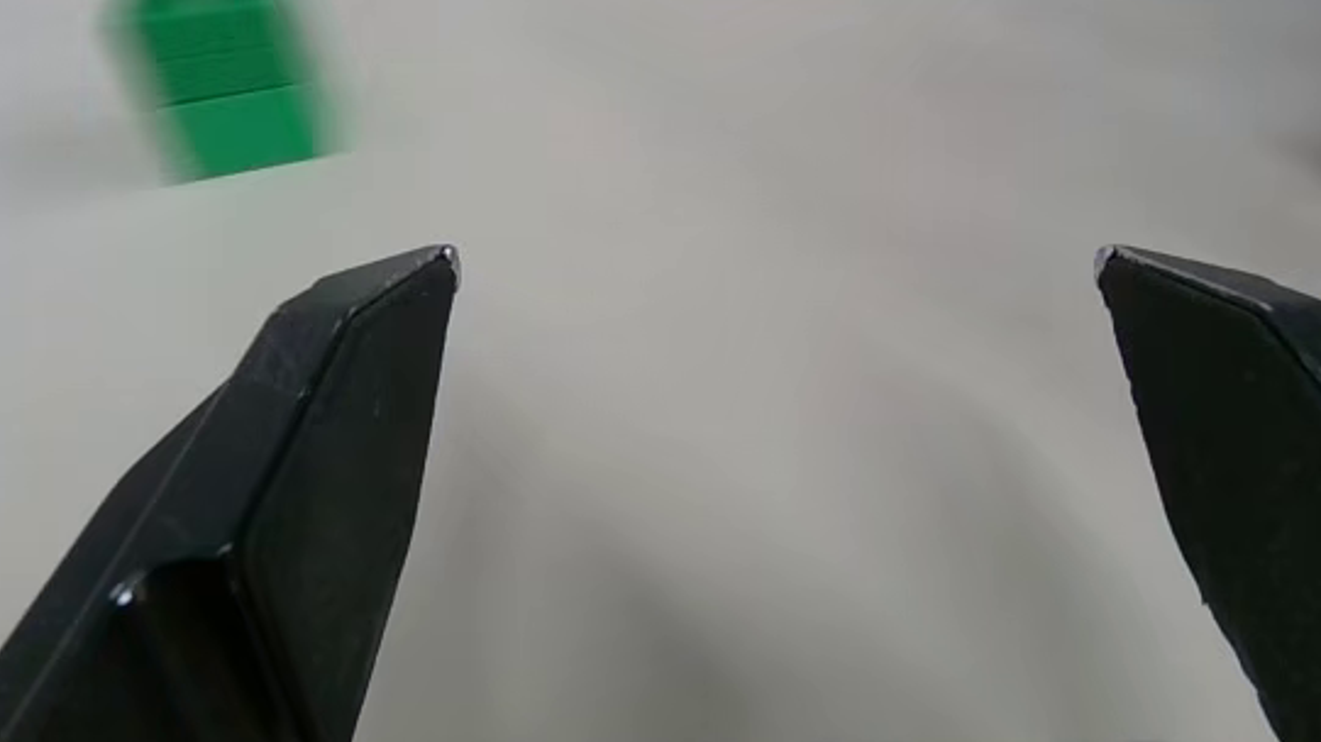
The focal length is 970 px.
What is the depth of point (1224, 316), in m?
0.081
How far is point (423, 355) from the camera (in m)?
0.092
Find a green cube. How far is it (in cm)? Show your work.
Position in the image: (206, 20)
Edge pixels: (140, 77), (298, 33)
Size in the image = sqrt((298 - 140)**2 + (77 - 33)**2) = 164 px
True size ~ 3.2 cm
Distance from the camera = focal length * true size / size in the image = 970 * 3.2 / 164 = 18.9 cm
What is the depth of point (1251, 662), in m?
0.076
